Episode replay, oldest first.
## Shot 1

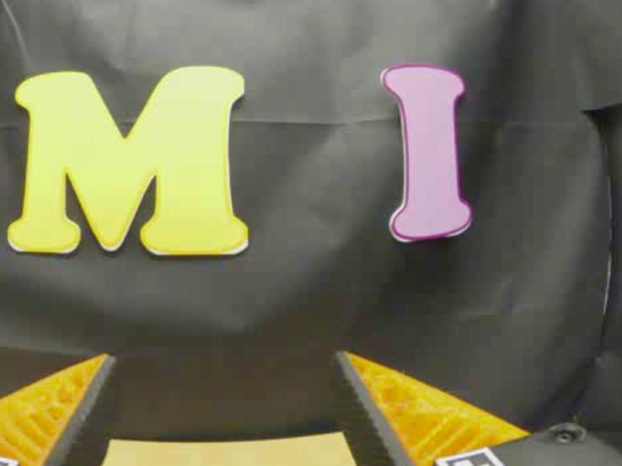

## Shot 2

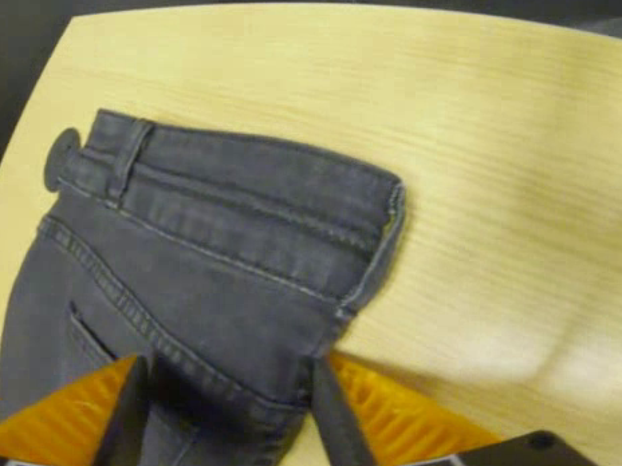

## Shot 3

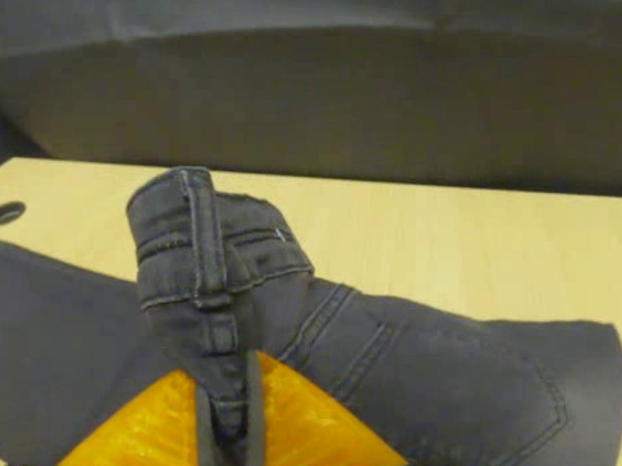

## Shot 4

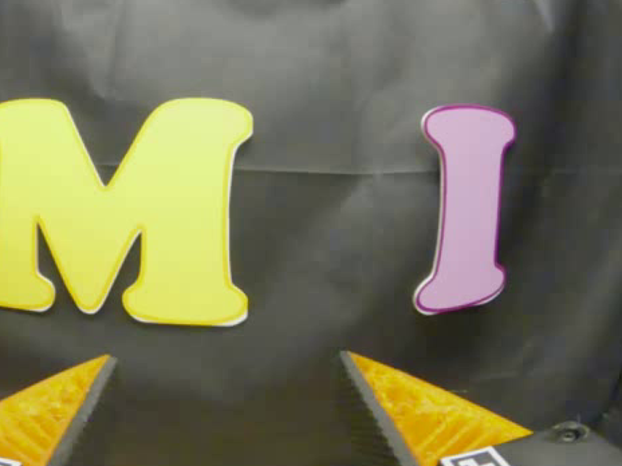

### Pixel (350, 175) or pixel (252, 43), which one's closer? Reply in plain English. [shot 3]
Closer: pixel (252, 43)

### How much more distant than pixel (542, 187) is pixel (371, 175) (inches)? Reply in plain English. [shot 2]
Roughly 0.8 in farther from the camera.

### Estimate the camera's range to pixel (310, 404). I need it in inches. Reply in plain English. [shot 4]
I'd estimate 23.5 in.

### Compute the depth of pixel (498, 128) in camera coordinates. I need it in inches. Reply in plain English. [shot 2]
Its depth is about 5.0 in.

